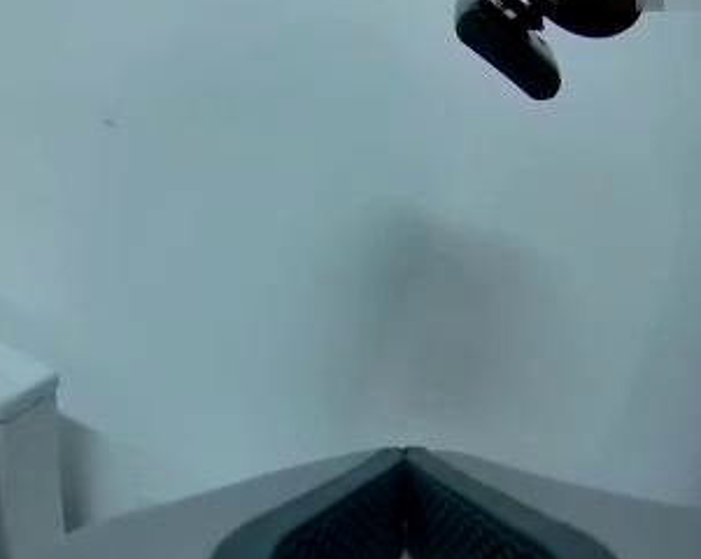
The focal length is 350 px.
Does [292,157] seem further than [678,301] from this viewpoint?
No

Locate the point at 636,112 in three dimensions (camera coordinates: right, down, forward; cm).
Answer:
(52.0, -31.4, 48.6)

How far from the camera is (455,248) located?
491 millimetres

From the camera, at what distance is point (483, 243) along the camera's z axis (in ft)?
1.617

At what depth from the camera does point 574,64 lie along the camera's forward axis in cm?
47.1

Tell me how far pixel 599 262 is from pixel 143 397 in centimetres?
76.9

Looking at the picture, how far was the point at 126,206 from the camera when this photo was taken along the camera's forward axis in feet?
1.507

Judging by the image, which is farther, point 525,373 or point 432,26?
point 525,373

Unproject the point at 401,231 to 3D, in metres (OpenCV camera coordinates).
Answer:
(0.071, -0.067, 0.484)

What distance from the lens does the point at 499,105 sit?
18.60 inches

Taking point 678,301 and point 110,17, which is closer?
point 110,17

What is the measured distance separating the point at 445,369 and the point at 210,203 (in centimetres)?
41.6

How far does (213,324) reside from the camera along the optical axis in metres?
0.483

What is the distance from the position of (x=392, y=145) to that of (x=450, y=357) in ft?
1.064

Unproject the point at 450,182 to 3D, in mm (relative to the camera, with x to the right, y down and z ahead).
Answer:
(142, -140, 481)

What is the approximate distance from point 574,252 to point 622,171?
7.35 inches

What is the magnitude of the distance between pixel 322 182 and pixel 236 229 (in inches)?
5.24

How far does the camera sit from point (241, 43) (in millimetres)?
445

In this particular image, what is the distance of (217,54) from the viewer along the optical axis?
44.5 cm

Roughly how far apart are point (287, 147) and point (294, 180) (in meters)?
0.046

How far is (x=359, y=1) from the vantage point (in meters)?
0.446
